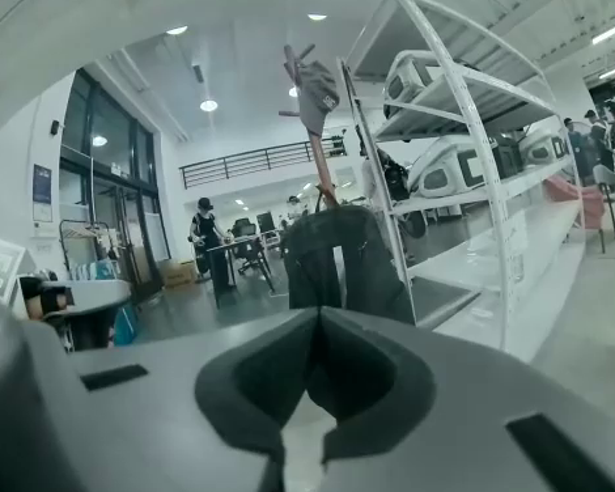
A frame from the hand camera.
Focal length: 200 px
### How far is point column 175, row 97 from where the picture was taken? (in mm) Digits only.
3848

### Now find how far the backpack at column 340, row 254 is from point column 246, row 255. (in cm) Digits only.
377.2

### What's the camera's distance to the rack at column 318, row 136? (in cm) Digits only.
54.1

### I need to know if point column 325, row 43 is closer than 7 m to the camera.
Yes.

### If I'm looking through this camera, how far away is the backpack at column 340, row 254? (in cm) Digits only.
53.0

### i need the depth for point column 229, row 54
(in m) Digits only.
3.165

